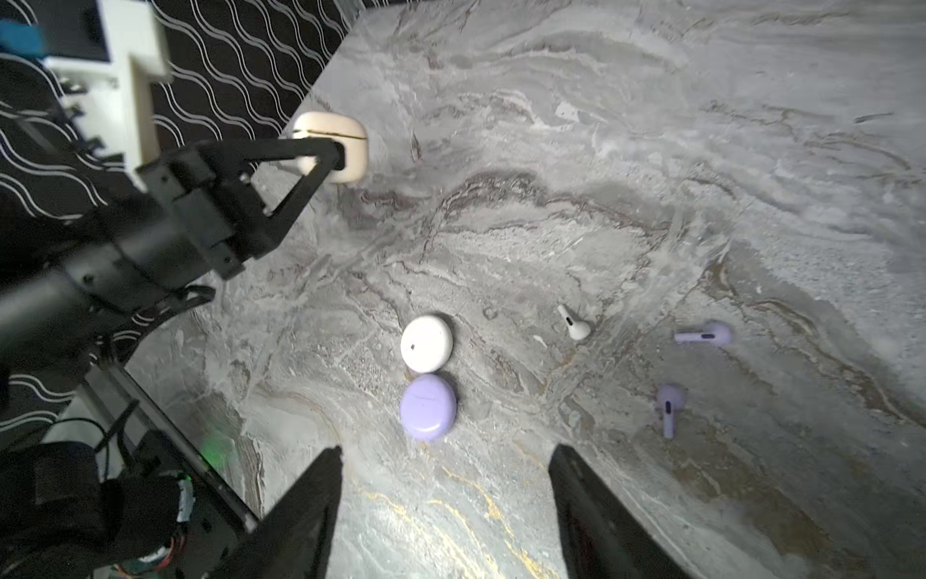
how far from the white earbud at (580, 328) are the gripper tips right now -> Close to 19.6 cm.
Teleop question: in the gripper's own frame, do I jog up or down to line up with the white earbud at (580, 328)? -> The gripper should go down.
